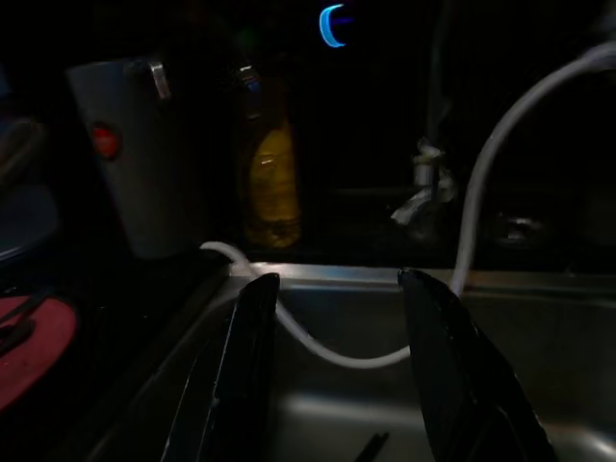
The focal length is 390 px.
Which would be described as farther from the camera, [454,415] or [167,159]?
[167,159]

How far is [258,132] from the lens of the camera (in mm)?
460

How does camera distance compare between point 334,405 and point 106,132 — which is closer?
point 106,132

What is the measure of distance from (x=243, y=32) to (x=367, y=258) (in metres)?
0.29

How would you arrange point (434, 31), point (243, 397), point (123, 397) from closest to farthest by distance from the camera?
point (243, 397), point (123, 397), point (434, 31)

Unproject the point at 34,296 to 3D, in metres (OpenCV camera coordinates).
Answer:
(-0.275, 0.075, 0.387)

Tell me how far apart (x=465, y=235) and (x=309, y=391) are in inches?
10.90

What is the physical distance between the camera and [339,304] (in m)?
0.46

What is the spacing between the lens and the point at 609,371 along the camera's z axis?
40.0 centimetres

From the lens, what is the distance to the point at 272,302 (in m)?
0.09

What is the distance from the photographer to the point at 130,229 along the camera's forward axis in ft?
1.57

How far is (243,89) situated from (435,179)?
0.23 m

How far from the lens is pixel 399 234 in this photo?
48.7 cm

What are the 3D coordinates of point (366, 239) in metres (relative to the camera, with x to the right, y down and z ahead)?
(0.074, 0.020, 0.493)

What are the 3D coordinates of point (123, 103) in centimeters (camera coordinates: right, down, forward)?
(-19.6, -12.7, 41.2)

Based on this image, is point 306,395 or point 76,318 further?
point 306,395

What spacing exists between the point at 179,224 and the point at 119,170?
3.57 inches

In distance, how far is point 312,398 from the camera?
494 millimetres

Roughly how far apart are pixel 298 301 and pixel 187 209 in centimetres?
17.8

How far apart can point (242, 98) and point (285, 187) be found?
11.5 cm

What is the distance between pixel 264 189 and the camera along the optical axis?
19.37 inches

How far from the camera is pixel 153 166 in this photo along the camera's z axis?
1.450ft

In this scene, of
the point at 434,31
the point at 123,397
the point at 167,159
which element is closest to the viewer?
the point at 123,397
